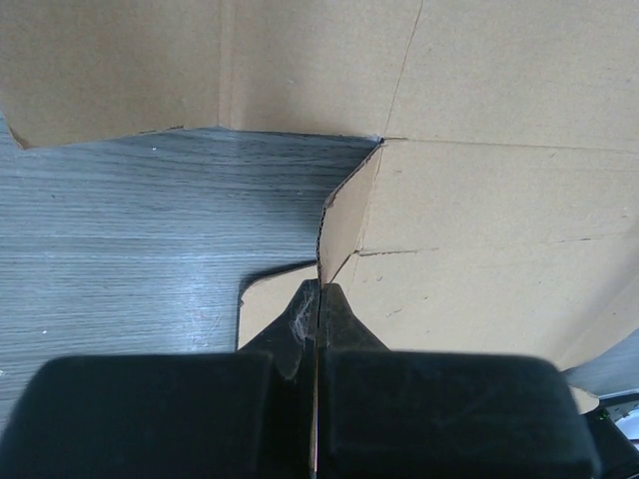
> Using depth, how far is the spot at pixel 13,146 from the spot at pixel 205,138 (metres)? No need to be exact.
0.06 m
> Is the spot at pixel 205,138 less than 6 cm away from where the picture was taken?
no
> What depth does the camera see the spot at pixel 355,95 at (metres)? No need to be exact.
0.14 m
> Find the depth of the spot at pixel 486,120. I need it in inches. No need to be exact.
6 in
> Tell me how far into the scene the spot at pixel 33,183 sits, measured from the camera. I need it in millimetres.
129 mm
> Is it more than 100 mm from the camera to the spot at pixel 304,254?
yes
